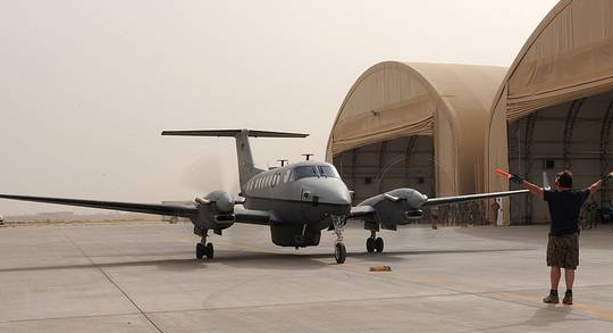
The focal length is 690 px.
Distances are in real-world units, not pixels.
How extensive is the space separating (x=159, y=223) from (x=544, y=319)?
69.5m

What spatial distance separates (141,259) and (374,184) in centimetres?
3796

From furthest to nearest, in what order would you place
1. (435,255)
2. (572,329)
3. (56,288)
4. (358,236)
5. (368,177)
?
1. (368,177)
2. (358,236)
3. (435,255)
4. (56,288)
5. (572,329)

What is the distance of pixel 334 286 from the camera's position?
12705 millimetres

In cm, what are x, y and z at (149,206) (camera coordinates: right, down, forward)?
(-471, 119, 2070)

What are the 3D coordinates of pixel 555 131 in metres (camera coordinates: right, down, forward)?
(14.74, -2.08, 41.20)

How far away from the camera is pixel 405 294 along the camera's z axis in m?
11.3

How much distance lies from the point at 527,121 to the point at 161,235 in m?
22.1

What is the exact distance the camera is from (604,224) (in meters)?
40.5

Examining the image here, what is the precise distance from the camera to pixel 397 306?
10113 mm

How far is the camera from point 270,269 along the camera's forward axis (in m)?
16.7

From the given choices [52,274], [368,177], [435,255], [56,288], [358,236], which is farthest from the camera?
[368,177]

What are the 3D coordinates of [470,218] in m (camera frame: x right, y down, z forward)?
(10.14, 3.23, 43.03)

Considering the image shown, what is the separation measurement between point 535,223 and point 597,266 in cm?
2623

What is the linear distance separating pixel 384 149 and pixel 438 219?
10050mm

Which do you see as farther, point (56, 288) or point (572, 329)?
point (56, 288)

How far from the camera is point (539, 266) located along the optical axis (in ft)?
52.5

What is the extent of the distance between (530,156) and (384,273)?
92.1 ft

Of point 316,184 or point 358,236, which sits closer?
point 316,184

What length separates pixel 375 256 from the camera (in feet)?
68.4

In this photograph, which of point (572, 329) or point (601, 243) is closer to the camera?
point (572, 329)

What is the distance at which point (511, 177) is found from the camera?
32.3 feet

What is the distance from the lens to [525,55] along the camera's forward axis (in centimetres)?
3664
